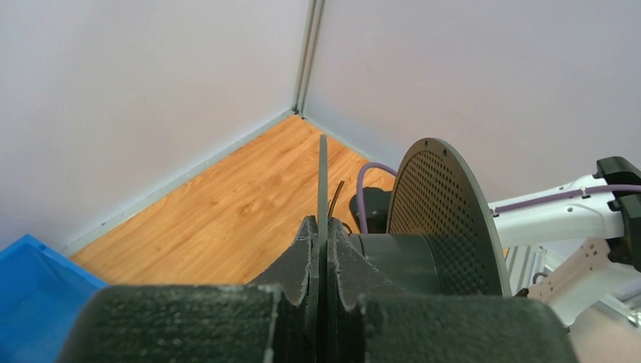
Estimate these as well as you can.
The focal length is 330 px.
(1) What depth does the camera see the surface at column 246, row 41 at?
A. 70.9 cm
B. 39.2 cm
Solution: A. 70.9 cm
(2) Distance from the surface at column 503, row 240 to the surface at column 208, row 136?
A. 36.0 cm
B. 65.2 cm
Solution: B. 65.2 cm
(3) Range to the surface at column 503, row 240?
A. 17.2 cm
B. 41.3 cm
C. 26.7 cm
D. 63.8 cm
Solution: B. 41.3 cm
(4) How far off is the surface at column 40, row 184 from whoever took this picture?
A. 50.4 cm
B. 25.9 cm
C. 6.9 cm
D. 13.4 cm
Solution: A. 50.4 cm
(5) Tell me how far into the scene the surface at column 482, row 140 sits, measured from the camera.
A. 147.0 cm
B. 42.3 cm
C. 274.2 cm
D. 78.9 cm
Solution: D. 78.9 cm
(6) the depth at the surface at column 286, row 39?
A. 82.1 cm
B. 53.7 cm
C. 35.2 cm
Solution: A. 82.1 cm
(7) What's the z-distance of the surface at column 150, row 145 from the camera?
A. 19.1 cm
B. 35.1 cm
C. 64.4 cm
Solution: C. 64.4 cm
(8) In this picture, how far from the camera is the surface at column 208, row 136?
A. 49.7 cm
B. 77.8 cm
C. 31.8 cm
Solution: B. 77.8 cm
